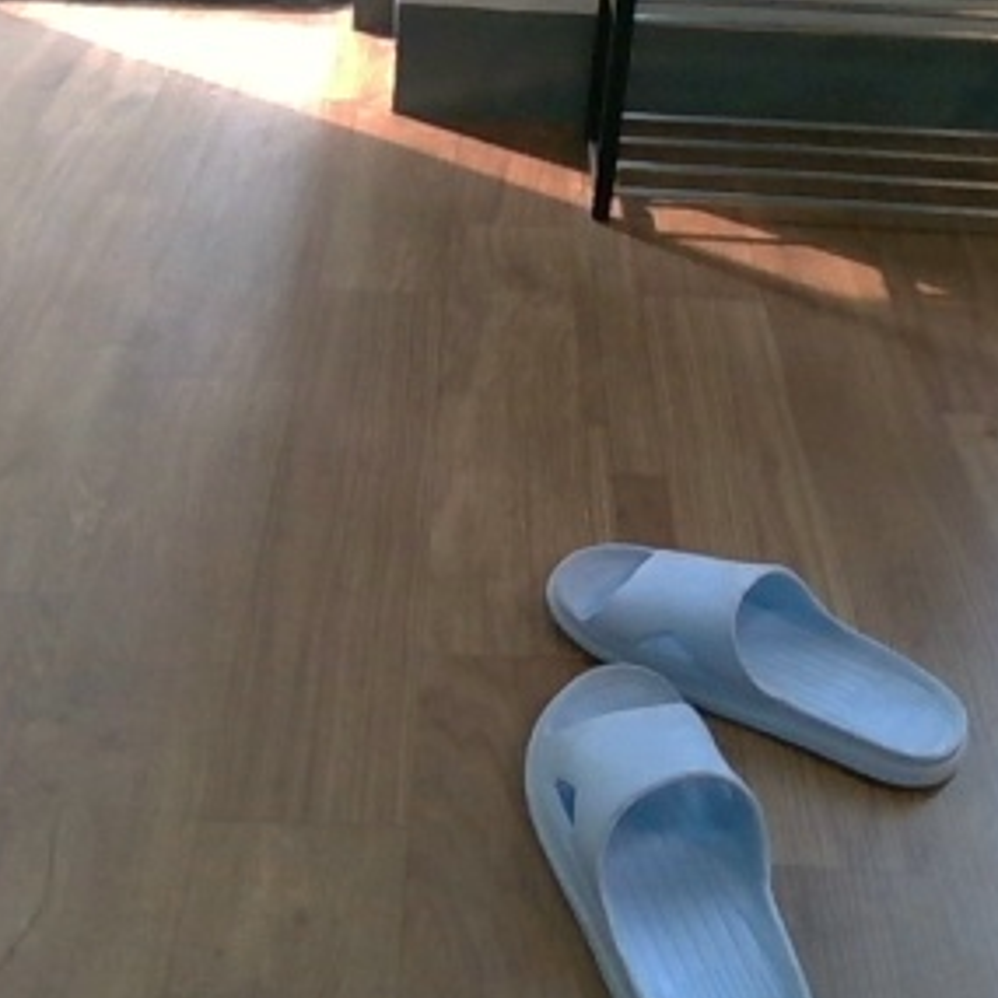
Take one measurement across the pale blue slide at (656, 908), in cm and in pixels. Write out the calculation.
Actual size ~ 9.5 cm
Opposite edges: (585, 941), (767, 858)
Size in the image = sqrt((767 - 585)**2 + (941 - 858)**2) = 200 px
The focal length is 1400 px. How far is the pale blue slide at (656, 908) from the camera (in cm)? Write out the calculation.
Depth = focal length * actual size / size in the image = 1400 * 9.5 / 200 = 66.5 cm
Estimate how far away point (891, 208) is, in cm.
129.7
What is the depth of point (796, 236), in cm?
125.0
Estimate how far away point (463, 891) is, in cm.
68.5
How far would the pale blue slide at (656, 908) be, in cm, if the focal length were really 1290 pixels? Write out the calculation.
Depth = focal length * actual size / size in the image = 1290 * 9.5 / 200 = 61.3 cm
